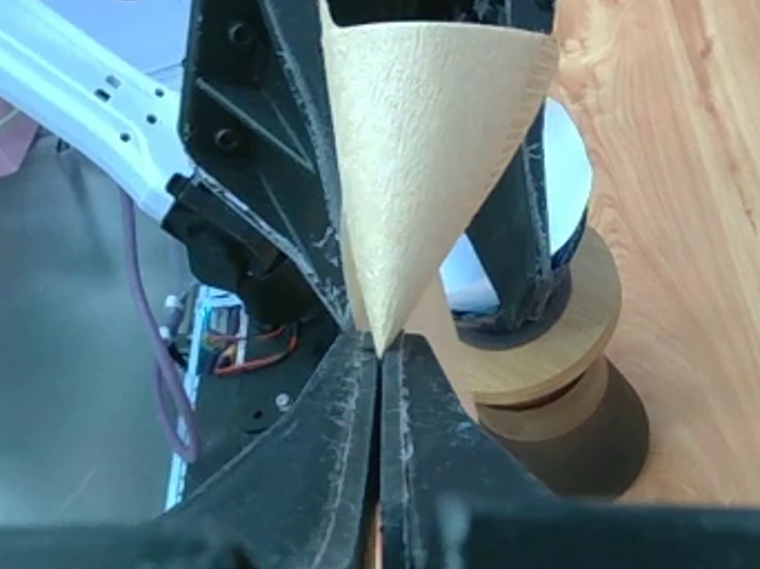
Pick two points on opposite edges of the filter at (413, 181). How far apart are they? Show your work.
Physical size ≈ 4.5 cm
Endpoints: (387, 345), (440, 22)
Apparent size = √((440 − 387)² + (345 − 22)²) = 327 px
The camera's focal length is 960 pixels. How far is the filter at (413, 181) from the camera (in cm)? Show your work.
Depth = focal length × physical size / apparent size = 960 × 4.5 / 327 = 13.2 cm
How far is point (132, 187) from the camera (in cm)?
54.9
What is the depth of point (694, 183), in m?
0.60
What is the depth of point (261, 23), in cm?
23.7
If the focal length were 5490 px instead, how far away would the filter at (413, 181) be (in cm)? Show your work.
Depth = focal length × physical size / apparent size = 5490 × 4.5 / 327 = 75.6 cm
